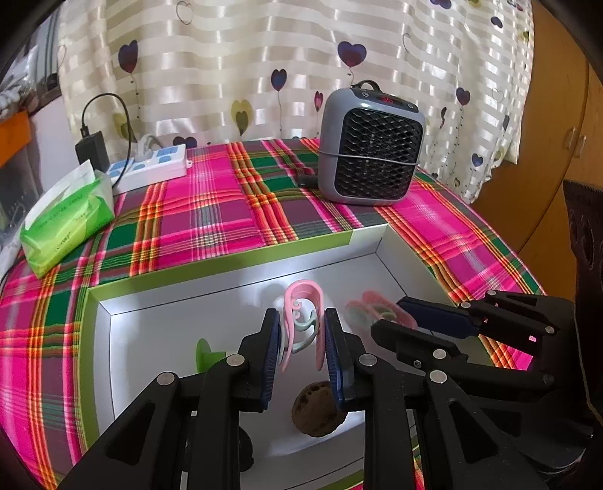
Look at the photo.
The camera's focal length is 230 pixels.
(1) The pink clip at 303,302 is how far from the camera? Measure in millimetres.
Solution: Approximately 127 mm.
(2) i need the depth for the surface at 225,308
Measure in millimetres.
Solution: It's 154 mm away.
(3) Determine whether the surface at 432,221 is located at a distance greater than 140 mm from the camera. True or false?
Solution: True.
